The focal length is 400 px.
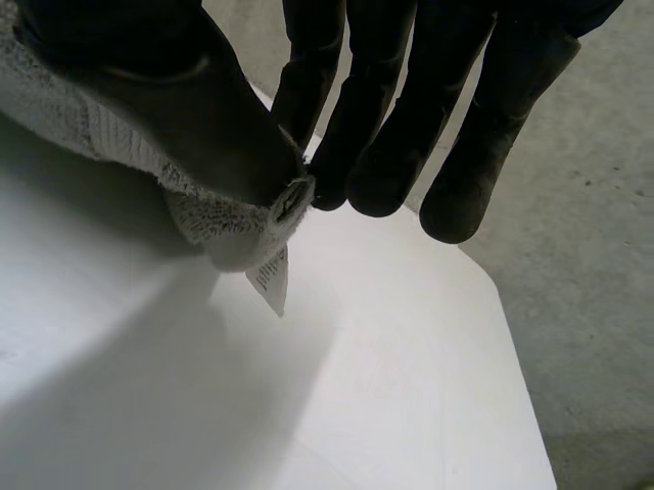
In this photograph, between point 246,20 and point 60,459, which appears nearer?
point 60,459

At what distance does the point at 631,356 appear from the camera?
0.700 metres

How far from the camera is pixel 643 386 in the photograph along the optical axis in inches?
28.08

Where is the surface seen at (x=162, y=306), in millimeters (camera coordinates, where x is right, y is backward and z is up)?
(-82, -205, -33)

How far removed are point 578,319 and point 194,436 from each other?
0.733m

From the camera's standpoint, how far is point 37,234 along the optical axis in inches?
7.45

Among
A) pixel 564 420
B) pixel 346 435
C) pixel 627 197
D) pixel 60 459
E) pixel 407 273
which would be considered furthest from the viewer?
pixel 564 420

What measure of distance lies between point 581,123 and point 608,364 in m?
0.436

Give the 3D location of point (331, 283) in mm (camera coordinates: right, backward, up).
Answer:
(7, -336, -35)

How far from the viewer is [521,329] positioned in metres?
0.735

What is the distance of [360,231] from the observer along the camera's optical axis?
470 mm

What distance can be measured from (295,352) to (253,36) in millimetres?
598

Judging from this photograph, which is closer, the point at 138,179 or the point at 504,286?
the point at 138,179

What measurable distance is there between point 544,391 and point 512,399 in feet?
1.513

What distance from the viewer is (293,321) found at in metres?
0.266

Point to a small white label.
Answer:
[267, 279]

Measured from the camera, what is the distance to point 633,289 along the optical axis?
65.9cm

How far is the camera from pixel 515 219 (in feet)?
2.195
